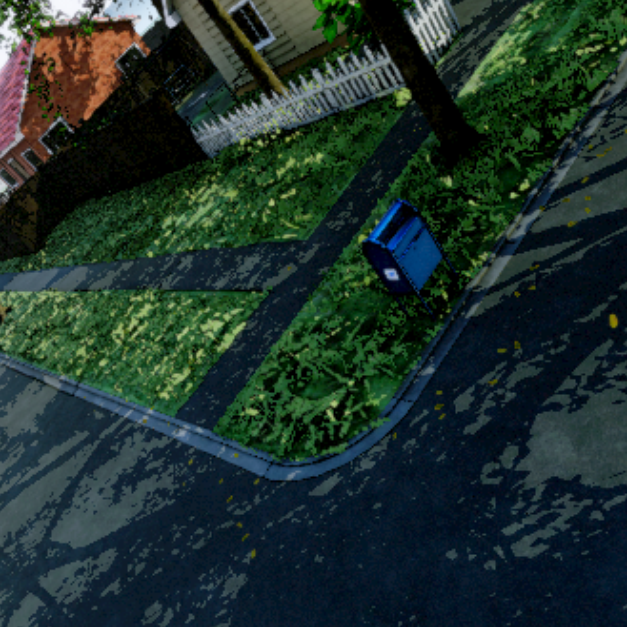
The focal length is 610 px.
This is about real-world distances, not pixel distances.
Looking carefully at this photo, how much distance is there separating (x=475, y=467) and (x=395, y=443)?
101 centimetres

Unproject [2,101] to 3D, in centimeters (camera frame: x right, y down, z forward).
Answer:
(-1966, -1310, 3825)

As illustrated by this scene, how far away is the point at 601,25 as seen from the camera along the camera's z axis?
1063 centimetres

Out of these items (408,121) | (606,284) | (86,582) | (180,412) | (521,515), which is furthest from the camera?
(408,121)

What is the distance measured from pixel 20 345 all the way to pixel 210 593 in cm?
1492

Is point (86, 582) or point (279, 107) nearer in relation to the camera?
point (86, 582)

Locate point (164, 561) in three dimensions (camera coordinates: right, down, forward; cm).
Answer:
(-188, 313, 718)

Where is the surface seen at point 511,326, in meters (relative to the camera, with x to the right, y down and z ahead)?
(2.07, 0.20, 6.88)

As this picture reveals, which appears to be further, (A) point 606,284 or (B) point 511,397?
(A) point 606,284

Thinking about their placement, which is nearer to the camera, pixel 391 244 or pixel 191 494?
pixel 391 244

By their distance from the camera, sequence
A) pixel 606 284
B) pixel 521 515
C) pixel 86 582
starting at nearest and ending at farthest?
1. pixel 521 515
2. pixel 606 284
3. pixel 86 582

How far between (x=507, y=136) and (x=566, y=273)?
3.30 m

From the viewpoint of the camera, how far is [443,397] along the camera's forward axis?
6653 mm

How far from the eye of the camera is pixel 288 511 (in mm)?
6642

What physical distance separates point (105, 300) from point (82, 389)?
375 cm

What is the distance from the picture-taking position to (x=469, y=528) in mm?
5299

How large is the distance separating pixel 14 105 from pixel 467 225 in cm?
3461

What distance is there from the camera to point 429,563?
17.2 feet

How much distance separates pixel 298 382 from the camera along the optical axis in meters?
8.35

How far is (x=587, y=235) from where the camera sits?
287 inches

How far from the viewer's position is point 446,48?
13707 mm

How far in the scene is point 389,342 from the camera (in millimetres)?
7884

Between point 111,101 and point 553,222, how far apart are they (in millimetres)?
26543
